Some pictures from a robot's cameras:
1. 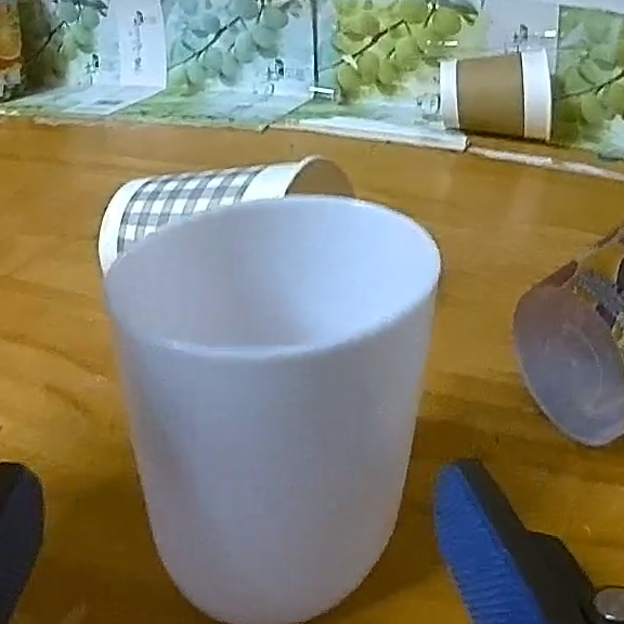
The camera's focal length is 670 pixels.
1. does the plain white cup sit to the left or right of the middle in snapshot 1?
Left
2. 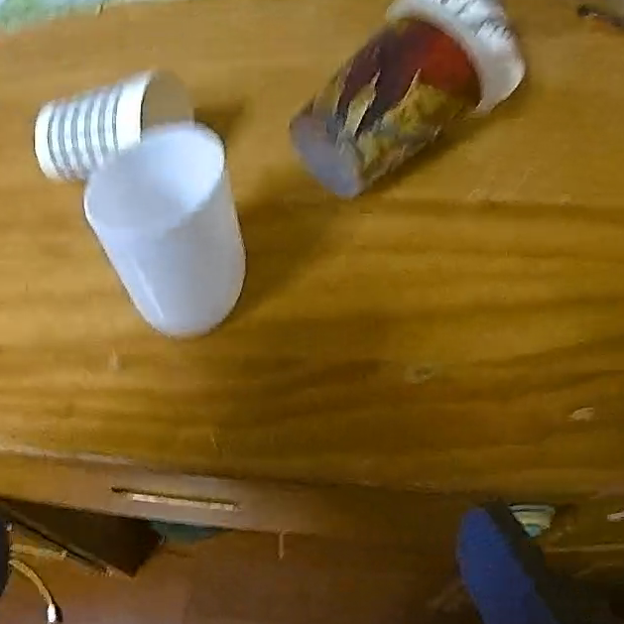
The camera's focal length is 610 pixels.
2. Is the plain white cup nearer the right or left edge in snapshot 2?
Left
